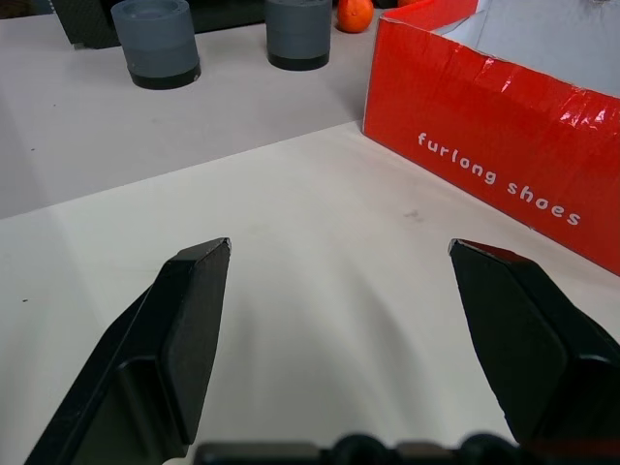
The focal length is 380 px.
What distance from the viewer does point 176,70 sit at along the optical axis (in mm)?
333

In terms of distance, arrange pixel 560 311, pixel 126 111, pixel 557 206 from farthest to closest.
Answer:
pixel 126 111 > pixel 557 206 > pixel 560 311

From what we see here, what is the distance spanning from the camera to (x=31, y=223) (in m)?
0.222

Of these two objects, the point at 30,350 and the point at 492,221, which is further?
the point at 492,221

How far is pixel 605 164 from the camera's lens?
0.611ft

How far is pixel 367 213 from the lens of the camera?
23.4cm

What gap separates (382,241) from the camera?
218 millimetres

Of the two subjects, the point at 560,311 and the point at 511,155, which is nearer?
the point at 560,311

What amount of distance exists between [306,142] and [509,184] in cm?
14.0

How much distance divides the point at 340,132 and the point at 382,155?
0.041 meters

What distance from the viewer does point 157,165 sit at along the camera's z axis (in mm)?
264

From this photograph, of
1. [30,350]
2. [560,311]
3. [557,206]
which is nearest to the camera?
[560,311]

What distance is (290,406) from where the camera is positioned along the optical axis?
0.152m

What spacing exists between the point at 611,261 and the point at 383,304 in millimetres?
133

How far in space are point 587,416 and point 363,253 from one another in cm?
15.1

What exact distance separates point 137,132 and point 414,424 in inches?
10.75

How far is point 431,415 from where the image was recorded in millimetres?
150

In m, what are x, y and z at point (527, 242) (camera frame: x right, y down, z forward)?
(0.129, 0.005, 0.222)

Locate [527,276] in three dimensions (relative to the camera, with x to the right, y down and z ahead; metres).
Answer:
(0.043, 0.008, 0.074)

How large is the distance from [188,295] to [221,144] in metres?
0.229

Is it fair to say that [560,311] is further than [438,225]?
No

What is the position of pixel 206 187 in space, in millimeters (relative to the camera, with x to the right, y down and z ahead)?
(-66, -30, 248)

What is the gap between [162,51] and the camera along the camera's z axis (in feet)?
1.050
